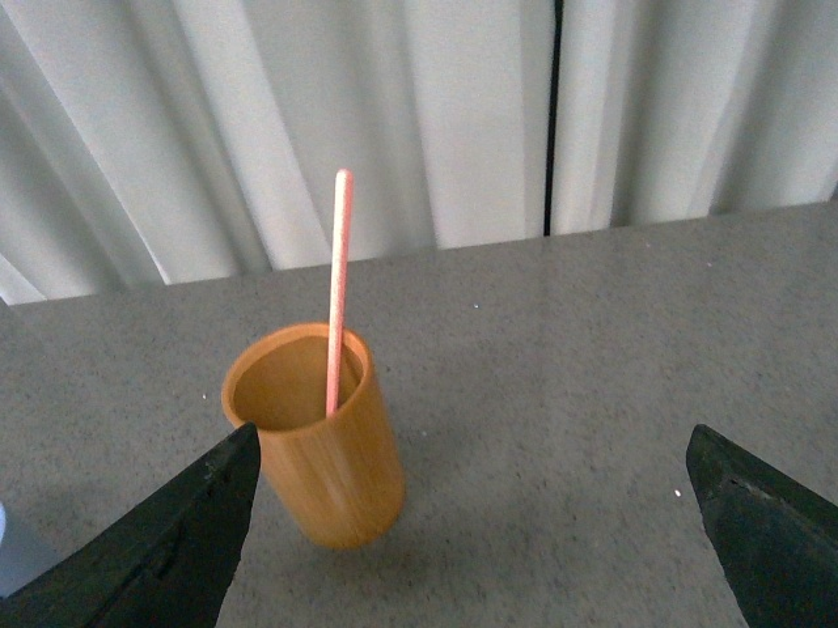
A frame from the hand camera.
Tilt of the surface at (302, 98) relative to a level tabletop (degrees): 87
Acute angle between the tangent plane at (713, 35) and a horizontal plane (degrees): 88
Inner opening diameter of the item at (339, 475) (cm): 7.2
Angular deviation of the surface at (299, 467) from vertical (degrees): 3
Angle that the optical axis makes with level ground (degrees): 40
